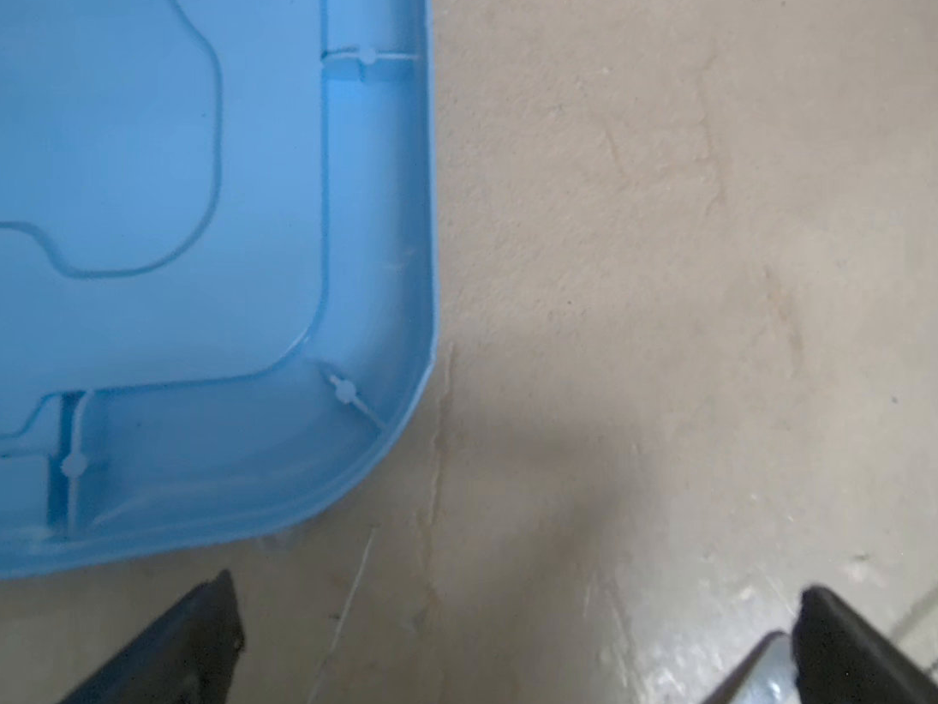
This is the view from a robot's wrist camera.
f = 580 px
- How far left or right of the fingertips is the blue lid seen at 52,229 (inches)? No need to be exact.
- left 4 inches
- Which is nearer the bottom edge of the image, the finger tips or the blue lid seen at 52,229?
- the finger tips
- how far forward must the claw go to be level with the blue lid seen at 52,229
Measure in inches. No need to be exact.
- 2 inches
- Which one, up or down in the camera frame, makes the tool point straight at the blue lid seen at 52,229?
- up
